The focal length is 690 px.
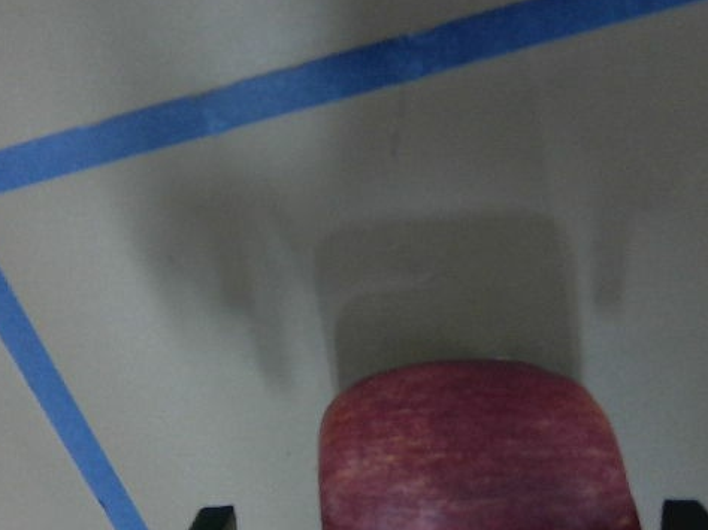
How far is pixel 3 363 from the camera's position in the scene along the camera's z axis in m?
0.186

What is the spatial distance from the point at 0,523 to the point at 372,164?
15.6 centimetres

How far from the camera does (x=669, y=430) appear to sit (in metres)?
0.188

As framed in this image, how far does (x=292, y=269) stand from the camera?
171 mm

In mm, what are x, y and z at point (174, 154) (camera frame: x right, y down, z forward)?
(-41, -25, 161)

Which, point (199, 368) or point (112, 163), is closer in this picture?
point (112, 163)

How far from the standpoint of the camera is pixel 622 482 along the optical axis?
13.6cm

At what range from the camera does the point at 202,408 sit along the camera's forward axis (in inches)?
7.46

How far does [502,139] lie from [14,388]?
0.143 m

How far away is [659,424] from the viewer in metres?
0.187

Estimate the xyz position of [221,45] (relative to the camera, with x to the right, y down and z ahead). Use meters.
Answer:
(-0.028, -0.047, 0.150)

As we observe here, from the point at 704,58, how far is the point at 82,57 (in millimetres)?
135

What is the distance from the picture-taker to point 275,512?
0.668 feet

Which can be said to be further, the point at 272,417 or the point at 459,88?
the point at 272,417

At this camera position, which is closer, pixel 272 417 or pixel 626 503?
pixel 626 503

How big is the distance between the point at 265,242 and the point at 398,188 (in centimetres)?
3.5

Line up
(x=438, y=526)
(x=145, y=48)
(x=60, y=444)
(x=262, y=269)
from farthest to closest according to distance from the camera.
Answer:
(x=60, y=444)
(x=262, y=269)
(x=145, y=48)
(x=438, y=526)

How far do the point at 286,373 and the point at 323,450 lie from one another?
1.41 inches

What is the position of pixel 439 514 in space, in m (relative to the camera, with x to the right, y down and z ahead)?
(0.016, 0.048, 0.131)

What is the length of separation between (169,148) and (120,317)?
0.047 m

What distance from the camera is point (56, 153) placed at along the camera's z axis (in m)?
0.162

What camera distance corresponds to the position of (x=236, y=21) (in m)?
0.148

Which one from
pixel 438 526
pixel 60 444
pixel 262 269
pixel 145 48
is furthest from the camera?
pixel 60 444
